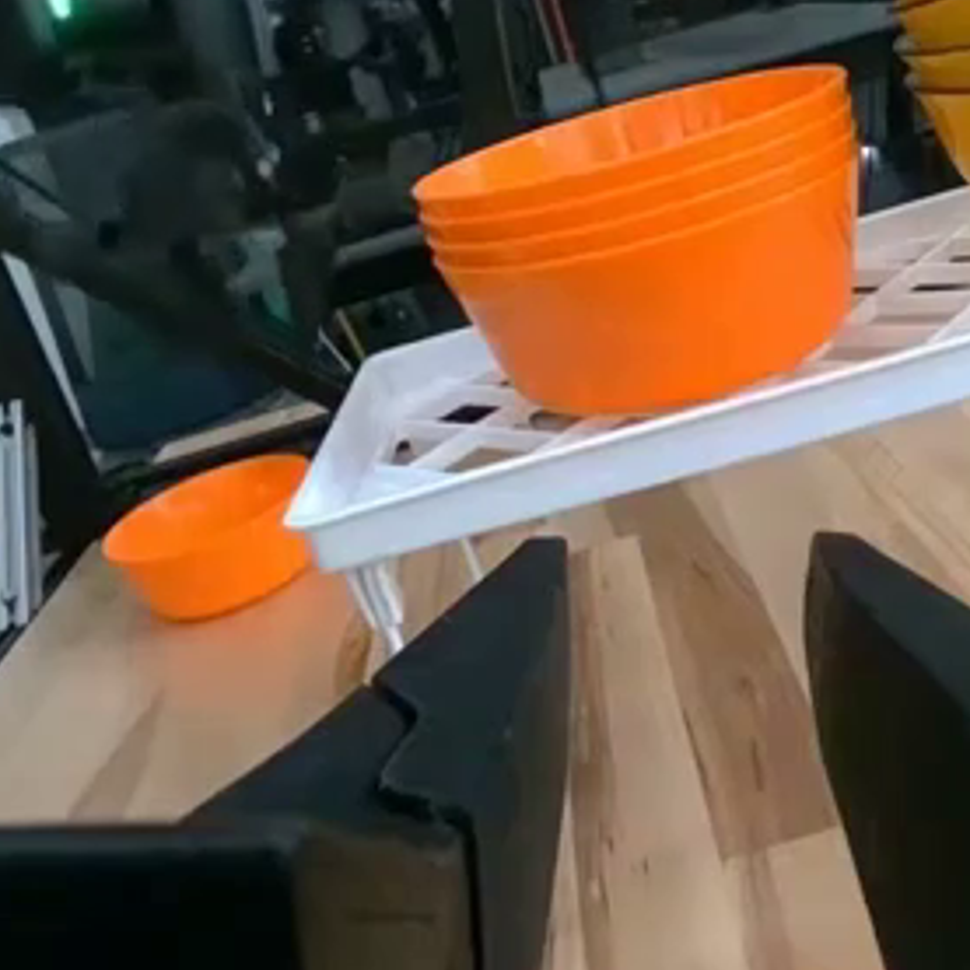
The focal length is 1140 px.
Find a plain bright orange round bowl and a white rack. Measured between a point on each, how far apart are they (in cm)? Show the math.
Plain bright orange round bowl: pixel (628, 330), depth ≈ 27.3 cm
White rack: pixel (908, 355), depth ≈ 26.2 cm
Gap in the image plane ≈ 6.5 cm
Depth gap = 27.3 − 26.2 = 1.1 cm
Distance = √(gap in the image plane² + depth gap²) = √(6.5² + 1.1²) = 6.6 cm
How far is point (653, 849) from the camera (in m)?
0.36
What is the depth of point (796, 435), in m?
0.27
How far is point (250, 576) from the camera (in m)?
0.60
